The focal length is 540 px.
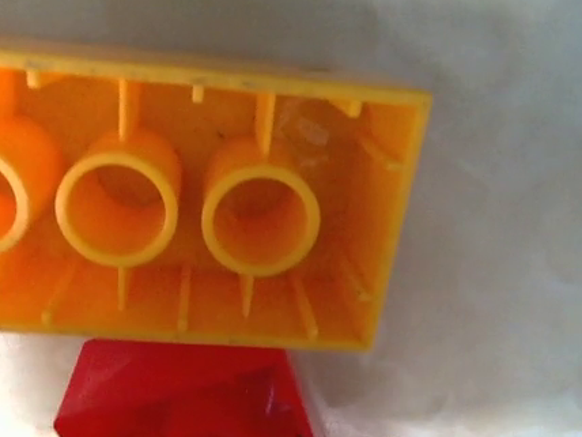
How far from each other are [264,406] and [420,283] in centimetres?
3.7

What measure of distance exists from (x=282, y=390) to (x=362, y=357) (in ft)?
0.098

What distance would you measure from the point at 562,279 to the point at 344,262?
0.046 metres

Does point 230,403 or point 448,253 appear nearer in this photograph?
point 230,403

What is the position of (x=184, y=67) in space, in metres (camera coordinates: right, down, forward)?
(-0.011, -0.015, 0.055)

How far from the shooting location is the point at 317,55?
0.077 meters

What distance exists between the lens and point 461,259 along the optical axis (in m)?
0.092

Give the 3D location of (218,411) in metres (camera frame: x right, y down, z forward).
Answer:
(-0.010, 0.026, 0.069)

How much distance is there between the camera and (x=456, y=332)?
0.098m

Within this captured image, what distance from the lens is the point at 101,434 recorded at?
6.7 centimetres

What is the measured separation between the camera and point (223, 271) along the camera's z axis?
0.242 ft

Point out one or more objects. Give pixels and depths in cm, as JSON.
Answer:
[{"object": "upturned orange lego", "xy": [114, 189], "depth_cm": 7.0}]

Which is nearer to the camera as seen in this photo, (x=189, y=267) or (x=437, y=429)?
(x=189, y=267)

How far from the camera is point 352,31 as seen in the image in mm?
77

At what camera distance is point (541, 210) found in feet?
0.299

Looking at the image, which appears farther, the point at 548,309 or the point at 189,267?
the point at 548,309

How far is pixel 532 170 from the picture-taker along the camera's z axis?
0.088m
